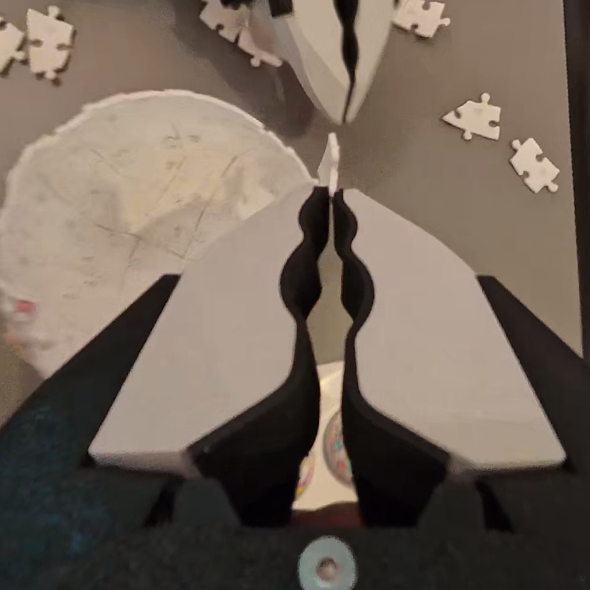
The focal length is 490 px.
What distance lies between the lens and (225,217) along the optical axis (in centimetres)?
26.3

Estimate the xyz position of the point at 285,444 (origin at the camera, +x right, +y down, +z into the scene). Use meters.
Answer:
(-0.001, 0.021, 0.074)

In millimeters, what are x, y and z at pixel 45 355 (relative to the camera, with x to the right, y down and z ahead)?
(-79, 17, 168)

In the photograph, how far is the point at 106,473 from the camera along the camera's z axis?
0.220ft

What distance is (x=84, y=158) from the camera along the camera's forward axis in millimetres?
205

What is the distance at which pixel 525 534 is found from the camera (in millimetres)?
58

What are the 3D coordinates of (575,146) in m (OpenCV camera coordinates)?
(0.195, -0.105, 0.310)

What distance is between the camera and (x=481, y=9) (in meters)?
0.310

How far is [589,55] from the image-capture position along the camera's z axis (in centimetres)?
31.6

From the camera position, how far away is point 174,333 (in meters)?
0.084

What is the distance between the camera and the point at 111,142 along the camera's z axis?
0.692 ft

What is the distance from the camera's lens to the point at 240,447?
6.9 cm
